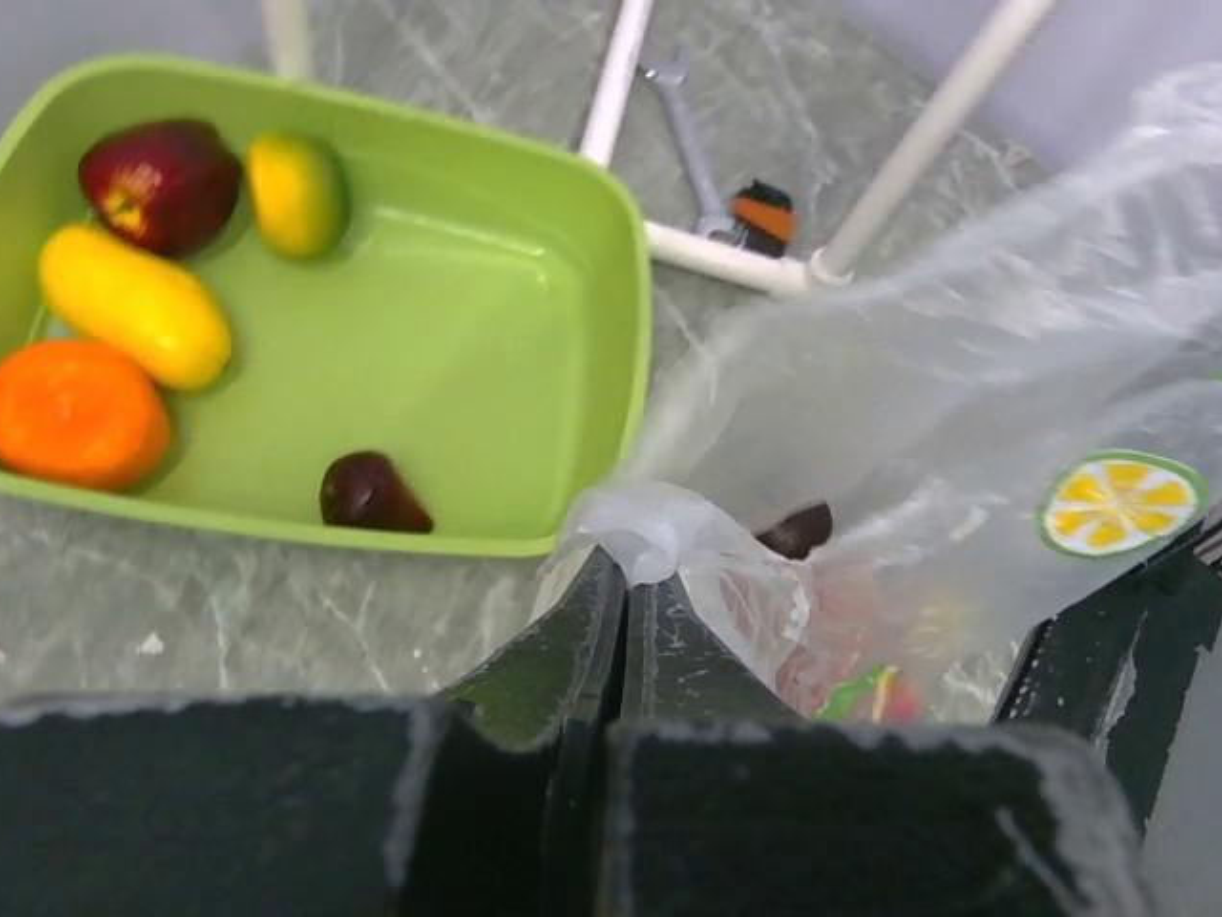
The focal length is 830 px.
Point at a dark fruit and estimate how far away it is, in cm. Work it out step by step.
Location: (367, 501)
Edges: (322, 487), (413, 493)
Span in the image = sqrt((413 - 322)**2 + (493 - 487)**2) = 91 px
True span ~ 4.8 cm
Depth = focal length * true span / span in the image = 830 * 4.8 / 91 = 43.8 cm
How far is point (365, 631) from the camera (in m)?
0.466
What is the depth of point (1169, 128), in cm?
24.2
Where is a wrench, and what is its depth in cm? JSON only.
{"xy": [716, 224], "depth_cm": 64.2}
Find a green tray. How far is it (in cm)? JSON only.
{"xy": [445, 348], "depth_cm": 54.4}
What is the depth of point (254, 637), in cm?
44.9
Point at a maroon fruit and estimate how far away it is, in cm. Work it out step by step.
Location: (159, 172)
Edges: (108, 226), (222, 142)
Span in the image = sqrt((222 - 108)**2 + (226 - 142)**2) = 142 px
True span ~ 8.2 cm
Depth = focal length * true span / span in the image = 830 * 8.2 / 142 = 47.9 cm
